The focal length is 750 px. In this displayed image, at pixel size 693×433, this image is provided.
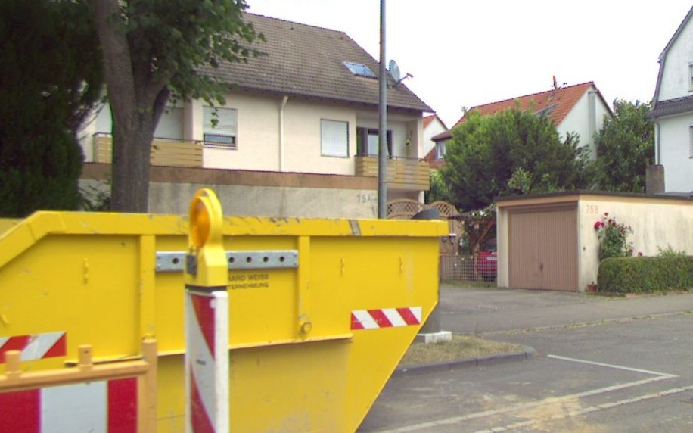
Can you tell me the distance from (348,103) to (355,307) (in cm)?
2224

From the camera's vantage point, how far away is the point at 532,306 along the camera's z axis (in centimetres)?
1512

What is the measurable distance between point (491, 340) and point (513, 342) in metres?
0.35

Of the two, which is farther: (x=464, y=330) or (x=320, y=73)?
(x=320, y=73)

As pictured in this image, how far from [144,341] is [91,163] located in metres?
19.0

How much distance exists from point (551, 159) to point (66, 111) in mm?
20820

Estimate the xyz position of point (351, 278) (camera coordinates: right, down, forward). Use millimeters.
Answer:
(48, 452, 5749)

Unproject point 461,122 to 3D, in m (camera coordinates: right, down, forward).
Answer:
(5.30, -4.15, 33.90)

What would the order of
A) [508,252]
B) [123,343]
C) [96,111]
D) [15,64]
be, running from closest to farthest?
[123,343], [15,64], [508,252], [96,111]

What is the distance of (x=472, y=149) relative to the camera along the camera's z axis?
102 ft

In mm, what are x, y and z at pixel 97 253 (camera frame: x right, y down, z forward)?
(-1477, 219, 4803)

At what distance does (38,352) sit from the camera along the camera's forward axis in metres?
4.57

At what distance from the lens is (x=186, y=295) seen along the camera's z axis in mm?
5086

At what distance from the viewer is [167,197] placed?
1291cm

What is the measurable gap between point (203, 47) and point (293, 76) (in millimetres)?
19472

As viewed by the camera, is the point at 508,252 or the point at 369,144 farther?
the point at 369,144

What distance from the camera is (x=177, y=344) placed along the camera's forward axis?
503 cm

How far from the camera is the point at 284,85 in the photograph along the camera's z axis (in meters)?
25.9

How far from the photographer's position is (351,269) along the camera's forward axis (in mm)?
5749

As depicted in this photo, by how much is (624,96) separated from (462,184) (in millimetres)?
16073

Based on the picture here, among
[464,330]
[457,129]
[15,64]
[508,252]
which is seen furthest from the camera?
[457,129]

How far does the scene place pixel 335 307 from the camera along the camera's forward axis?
566 cm

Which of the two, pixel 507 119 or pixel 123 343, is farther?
pixel 507 119
